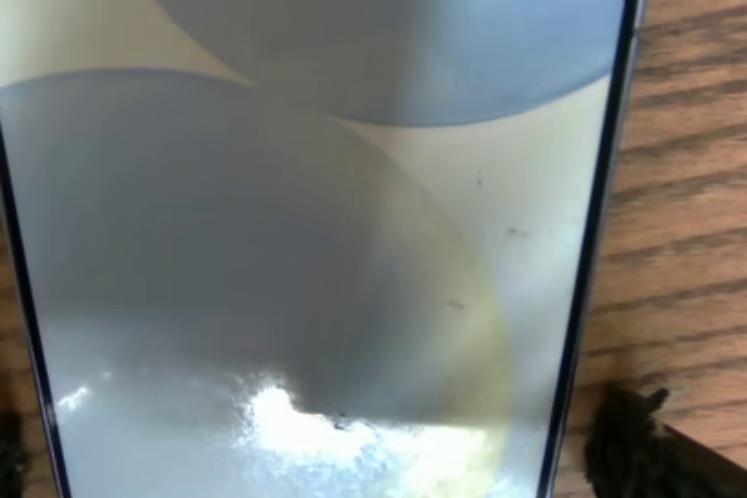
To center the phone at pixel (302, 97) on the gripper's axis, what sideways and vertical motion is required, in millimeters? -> Right 3 millimeters, then up 55 millimeters
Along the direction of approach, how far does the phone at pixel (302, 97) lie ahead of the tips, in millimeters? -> ~6 millimeters
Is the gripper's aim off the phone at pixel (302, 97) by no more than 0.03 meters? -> No
